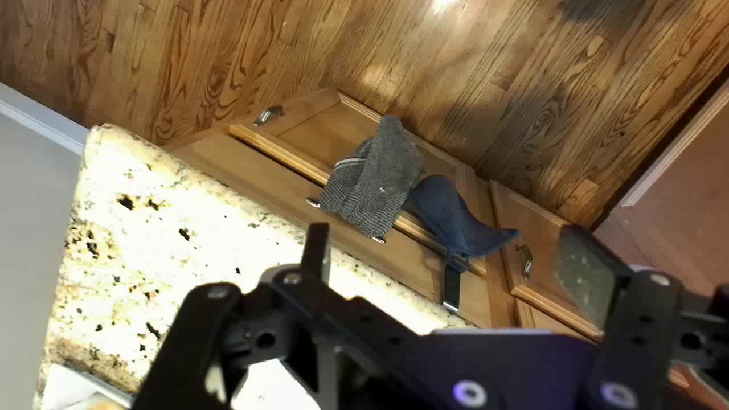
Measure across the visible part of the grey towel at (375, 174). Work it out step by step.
Real span ~ 11.1 cm
Edges: (345, 158), (408, 191)
Apparent span = sqrt((408 - 345)**2 + (191 - 158)**2) = 71 px
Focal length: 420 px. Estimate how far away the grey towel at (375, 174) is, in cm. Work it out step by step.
Depth = focal length * real span / apparent span = 420 * 11.1 / 71 = 65.7 cm
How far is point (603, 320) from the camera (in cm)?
12.8
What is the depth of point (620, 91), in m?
1.177
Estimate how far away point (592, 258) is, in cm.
13.5
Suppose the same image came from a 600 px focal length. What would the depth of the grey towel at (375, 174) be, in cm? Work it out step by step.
Depth = focal length * real span / apparent span = 600 * 11.1 / 71 = 93.8 cm
